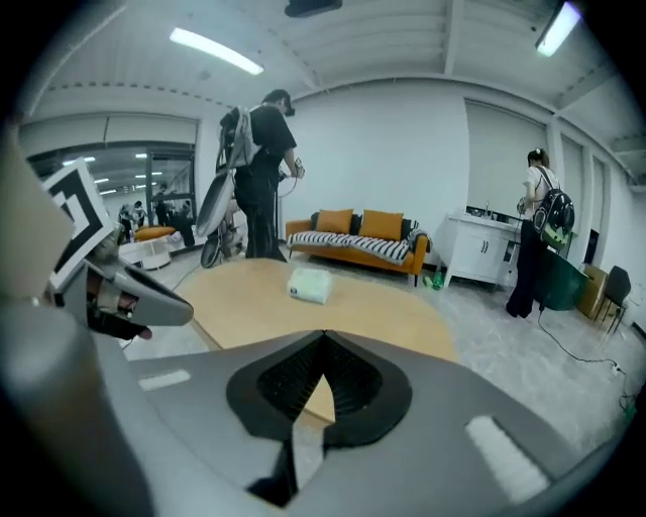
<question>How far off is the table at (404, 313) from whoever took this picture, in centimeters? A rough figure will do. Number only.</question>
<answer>41</answer>
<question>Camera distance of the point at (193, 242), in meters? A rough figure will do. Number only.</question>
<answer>2.37</answer>
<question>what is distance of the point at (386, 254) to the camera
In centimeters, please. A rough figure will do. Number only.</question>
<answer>142</answer>
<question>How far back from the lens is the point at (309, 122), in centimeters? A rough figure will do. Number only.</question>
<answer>202</answer>
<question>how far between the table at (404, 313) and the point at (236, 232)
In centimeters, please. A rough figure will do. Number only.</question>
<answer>238</answer>
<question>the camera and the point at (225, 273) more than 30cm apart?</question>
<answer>yep</answer>
